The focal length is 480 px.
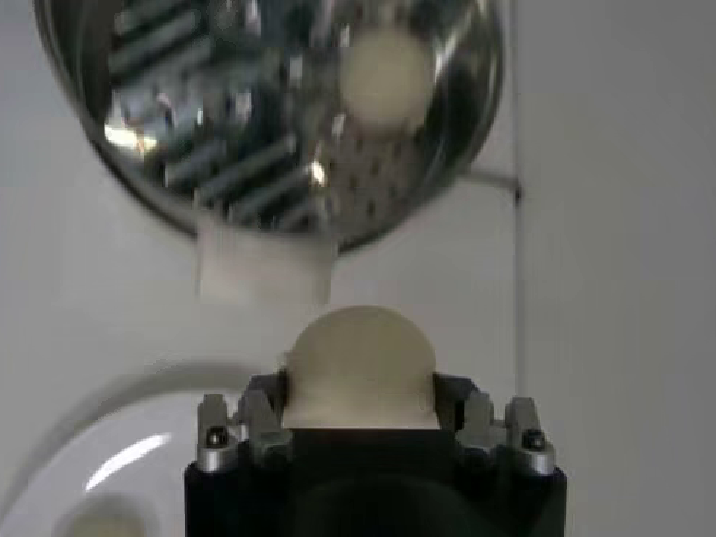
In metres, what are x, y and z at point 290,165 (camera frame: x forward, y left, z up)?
(0.355, 0.051, 0.077)

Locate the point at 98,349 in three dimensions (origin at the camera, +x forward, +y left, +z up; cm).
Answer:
(42.9, 24.1, -7.5)

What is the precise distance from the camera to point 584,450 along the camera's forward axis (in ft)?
1.463

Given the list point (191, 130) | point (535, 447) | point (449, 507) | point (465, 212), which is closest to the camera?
point (449, 507)

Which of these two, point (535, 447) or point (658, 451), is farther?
point (658, 451)

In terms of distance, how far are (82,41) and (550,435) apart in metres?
0.529

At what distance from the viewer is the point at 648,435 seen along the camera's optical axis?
15.15 inches

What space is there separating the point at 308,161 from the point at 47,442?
1.103 feet

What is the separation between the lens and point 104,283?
1.441 feet

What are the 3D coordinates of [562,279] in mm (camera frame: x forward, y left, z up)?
(499, -209, -11)

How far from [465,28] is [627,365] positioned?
0.988 feet

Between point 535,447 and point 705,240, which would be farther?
point 705,240

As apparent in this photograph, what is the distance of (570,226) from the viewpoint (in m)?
0.492

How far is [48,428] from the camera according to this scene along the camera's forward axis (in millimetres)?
407

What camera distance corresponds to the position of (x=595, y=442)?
43.4 centimetres

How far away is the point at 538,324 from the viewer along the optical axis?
1.735 feet

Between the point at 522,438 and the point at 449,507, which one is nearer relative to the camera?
the point at 449,507

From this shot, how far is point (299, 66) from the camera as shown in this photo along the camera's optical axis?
0.369 meters

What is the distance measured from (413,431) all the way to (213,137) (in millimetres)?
264

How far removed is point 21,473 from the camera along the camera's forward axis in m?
0.396

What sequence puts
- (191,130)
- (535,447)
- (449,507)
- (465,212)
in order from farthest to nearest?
(465,212) → (191,130) → (535,447) → (449,507)

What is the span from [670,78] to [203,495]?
0.457 meters

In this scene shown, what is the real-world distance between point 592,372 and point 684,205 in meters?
0.164
